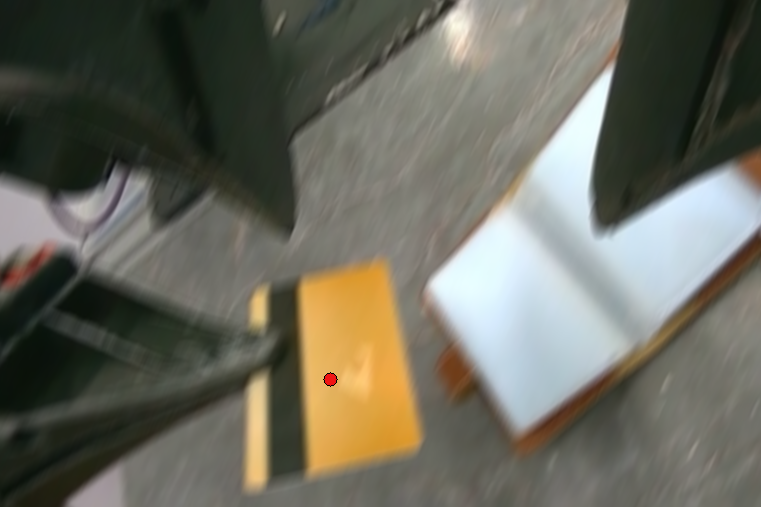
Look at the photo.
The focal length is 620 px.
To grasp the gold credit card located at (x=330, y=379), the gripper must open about 5.4cm.
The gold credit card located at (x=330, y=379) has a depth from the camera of 20.1cm.
